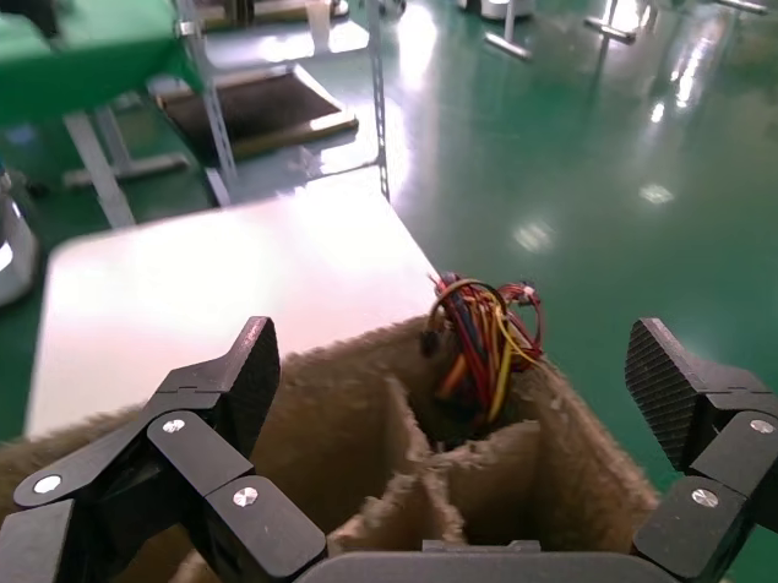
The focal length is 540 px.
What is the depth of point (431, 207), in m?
2.184
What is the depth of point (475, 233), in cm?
205.2
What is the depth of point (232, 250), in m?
0.921
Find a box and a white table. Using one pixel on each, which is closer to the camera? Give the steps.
Box: pixel (348, 428), depth ≈ 41.6 cm
White table: pixel (223, 270), depth ≈ 88.0 cm
Compare the depths: 41.6 < 88.0
Closer: box
